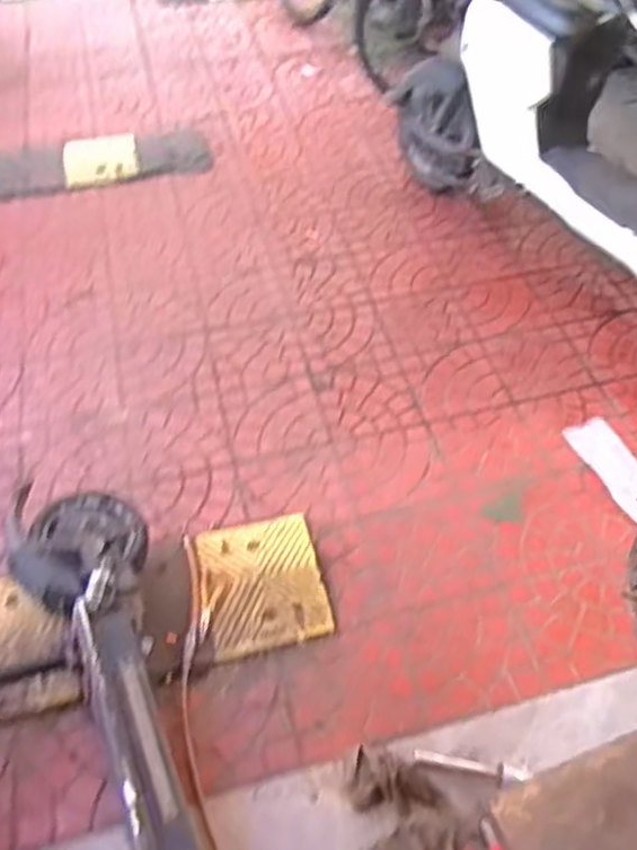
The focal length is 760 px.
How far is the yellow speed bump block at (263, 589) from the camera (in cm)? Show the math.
Endpoints: (197, 658), (336, 623)
Physical size: about 30.3 cm
Size in the image = sqrt((336 - 197)^2 + (658 - 623)^2) = 143 px
Depth = focal length * physical size / size in the image = 760 * 30.3 / 143 = 161.0 cm
